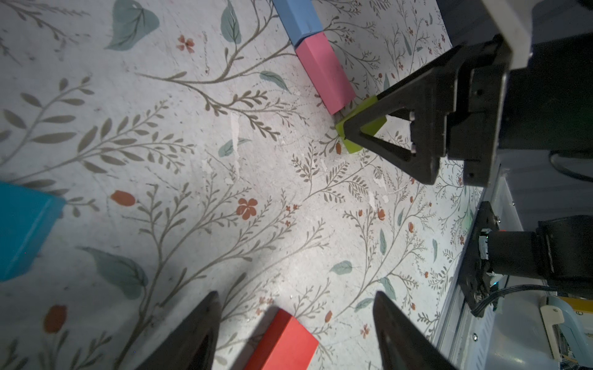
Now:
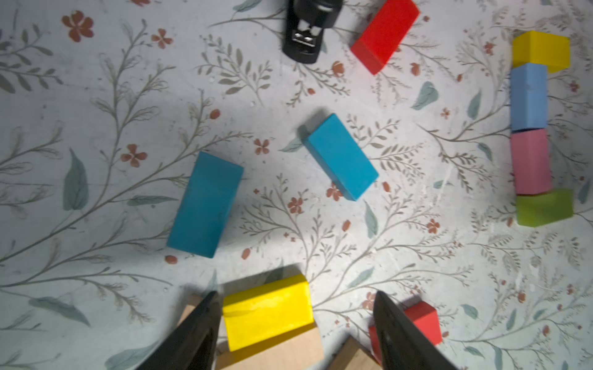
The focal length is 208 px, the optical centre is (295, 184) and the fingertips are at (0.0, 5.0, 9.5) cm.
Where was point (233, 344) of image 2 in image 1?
out of view
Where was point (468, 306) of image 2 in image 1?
[338, 264]
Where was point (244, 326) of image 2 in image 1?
out of view
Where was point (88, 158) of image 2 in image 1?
out of view
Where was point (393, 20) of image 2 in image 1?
out of view
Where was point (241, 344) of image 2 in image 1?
out of view
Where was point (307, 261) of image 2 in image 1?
out of view
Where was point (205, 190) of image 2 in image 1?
out of view
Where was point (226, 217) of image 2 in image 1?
out of view
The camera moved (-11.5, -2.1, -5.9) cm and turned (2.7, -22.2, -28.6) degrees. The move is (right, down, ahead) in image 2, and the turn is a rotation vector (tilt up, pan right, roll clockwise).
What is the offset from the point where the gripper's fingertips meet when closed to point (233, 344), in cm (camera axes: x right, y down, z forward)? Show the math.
Match in image 1: out of view, so can't triangulate
Depth ≈ 13.7 cm
Right of the camera ≈ -4.2 cm
Down from the camera ≈ 9.9 cm
From the fingertips = (right, down, depth) - fingertips = (-4.2, 9.9, 13.7) - (0.0, 5.0, 9.5) = (-4.2, 4.9, 4.2) cm
Would closing now pinch that exact spot? no
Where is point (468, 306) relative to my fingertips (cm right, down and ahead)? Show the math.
Match in image 1: (338, 264)
Lens distortion: small
Without the rotation = (338, 264) rotated by (-2.7, 22.2, 28.6) degrees = (375, 321)
Disparity in x = 375 - 468 = -93 px
Pixels from centre = 375 - 295 = 80 px
Depth = (focal length * move right - pixels from centre * move ahead) / disparity = (208 * (-11.5) - 80 * (-5.9)) / (-93) = (-2392 - (-472)) / (-93) = -1920 / (-93) = 20.6 cm
Right of the camera ≈ 17.2 cm
Down from the camera ≈ 11.3 cm
From the fingertips = (right, down, depth) - fingertips = (17.2, 11.3, 20.6) - (0.0, 5.0, 9.5) = (17.2, 6.3, 11.1) cm
Would closing now pinch that exact spot? no
